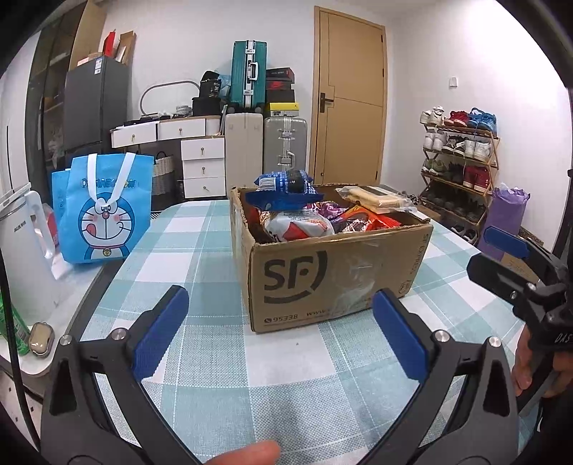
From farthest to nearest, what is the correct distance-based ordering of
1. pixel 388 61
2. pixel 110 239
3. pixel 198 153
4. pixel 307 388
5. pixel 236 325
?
pixel 388 61 > pixel 198 153 > pixel 110 239 > pixel 236 325 > pixel 307 388

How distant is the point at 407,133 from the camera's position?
207.1cm

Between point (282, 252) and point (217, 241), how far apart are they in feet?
0.846

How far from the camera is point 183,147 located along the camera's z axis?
167.9cm

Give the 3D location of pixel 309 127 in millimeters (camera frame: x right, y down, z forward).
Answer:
(326, -1083, 2273)

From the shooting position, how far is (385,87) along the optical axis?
215.4 cm

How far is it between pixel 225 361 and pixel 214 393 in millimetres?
38

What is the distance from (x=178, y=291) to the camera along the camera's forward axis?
0.094 m

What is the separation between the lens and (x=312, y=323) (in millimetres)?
235

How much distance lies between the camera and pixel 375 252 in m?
0.204

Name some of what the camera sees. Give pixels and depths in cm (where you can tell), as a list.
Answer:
- pale wafer pack (376, 197): 26.3 cm
- white kettle (25, 250)
- blue Doraemon bag (102, 211): 40.7 cm
- open cardboard SF box (333, 275): 20.1 cm
- blue cookie packet (285, 188): 21.1 cm
- shoe rack (462, 165): 132.1 cm

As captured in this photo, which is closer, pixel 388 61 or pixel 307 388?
pixel 307 388

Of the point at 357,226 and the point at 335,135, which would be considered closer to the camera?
the point at 357,226

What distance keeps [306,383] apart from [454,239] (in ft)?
1.719

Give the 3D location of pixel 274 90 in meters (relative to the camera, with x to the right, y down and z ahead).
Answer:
(-0.045, -1.228, 1.753)

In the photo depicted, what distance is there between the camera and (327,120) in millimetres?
2264

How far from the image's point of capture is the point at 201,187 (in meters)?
1.878

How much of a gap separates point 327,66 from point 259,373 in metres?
2.708
